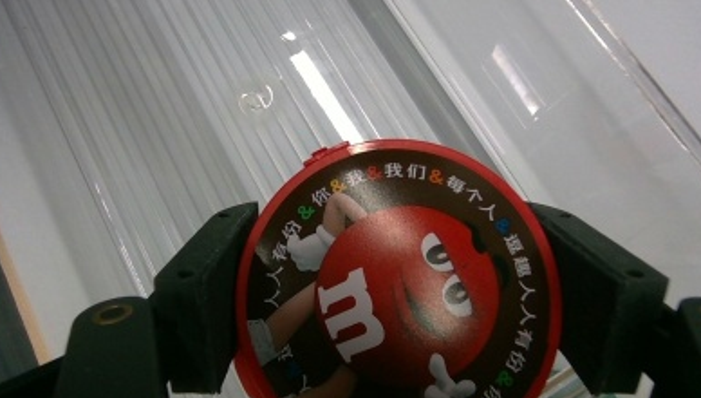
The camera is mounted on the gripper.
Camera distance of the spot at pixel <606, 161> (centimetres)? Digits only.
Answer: 16.5
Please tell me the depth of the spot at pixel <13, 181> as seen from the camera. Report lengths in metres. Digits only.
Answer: 0.162
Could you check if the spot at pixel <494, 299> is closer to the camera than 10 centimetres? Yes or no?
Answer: Yes.
